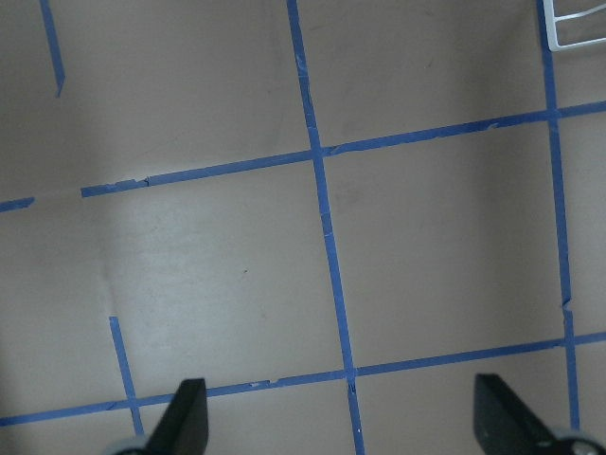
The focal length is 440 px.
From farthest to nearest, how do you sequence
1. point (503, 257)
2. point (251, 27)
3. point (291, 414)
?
1. point (291, 414)
2. point (503, 257)
3. point (251, 27)

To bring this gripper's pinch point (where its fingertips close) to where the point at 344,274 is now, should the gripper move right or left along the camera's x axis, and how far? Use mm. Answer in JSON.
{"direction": "right", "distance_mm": 30}

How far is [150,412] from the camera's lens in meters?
0.491

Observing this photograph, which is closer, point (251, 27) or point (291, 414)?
point (251, 27)

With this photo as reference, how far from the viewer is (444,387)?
1.592ft

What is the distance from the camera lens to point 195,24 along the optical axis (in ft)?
1.418

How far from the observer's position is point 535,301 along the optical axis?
18.47 inches

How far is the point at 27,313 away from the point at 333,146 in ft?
1.237

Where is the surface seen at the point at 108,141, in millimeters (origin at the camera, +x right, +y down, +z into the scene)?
(-201, -90, 451)

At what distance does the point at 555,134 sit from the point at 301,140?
25.6 cm

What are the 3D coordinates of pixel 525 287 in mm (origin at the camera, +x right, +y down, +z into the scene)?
(236, 62, 467)

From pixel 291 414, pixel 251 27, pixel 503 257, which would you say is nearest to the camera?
pixel 251 27

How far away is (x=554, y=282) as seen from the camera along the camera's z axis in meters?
0.465

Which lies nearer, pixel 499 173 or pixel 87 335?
pixel 499 173

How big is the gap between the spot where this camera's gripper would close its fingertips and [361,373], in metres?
0.343

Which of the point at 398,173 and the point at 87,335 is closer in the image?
the point at 398,173

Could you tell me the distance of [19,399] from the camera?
0.493 meters

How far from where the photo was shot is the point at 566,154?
44.5 centimetres

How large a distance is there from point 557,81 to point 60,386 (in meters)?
0.618

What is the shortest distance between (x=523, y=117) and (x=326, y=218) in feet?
0.729

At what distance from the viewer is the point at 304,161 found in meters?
0.451

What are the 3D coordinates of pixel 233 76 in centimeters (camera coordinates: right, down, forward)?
(-7.1, -15.3, 43.9)

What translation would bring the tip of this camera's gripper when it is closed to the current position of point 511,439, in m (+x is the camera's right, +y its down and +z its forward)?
(0.043, -0.001, -0.043)

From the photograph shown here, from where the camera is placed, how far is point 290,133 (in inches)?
17.60

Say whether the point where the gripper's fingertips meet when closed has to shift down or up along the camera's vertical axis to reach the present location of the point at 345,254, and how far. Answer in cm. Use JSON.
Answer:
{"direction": "up", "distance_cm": 3.1}

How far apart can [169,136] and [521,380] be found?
1.507 ft

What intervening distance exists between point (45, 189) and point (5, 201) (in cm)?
4.7
